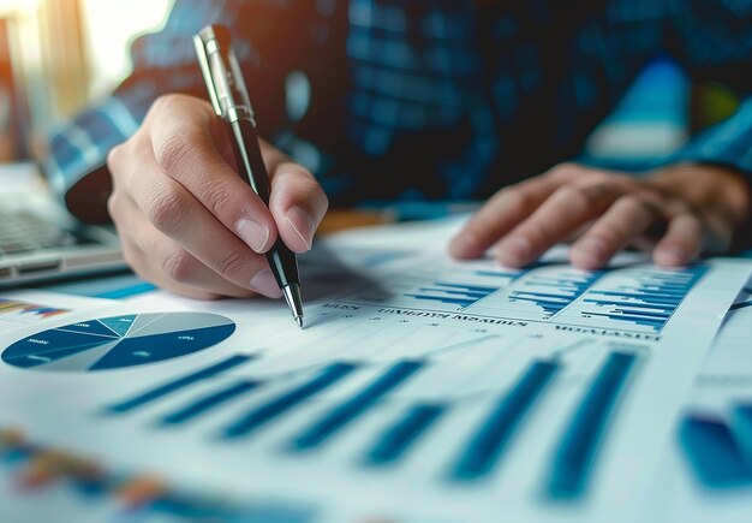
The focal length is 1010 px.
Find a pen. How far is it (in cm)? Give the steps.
Pixel: (244, 143)
Edges: (208, 25), (302, 326)
Apparent size = sqrt((302 - 208)^2 + (326 - 25)^2) = 315 px
True size ≈ 12.8 cm
Distance = focal length * true size / apparent size = 1010 * 12.8 / 315 = 41.0 cm
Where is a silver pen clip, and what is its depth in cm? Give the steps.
Pixel: (222, 73)
Edges: (207, 27), (238, 119)
Apparent size = sqrt((238 - 207)^2 + (119 - 27)^2) = 97 px
True size ≈ 4.1 cm
Distance = focal length * true size / apparent size = 1010 * 4.1 / 97 = 42.7 cm
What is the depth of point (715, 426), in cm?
28.7
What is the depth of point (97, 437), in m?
0.287
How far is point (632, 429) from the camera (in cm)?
28.5
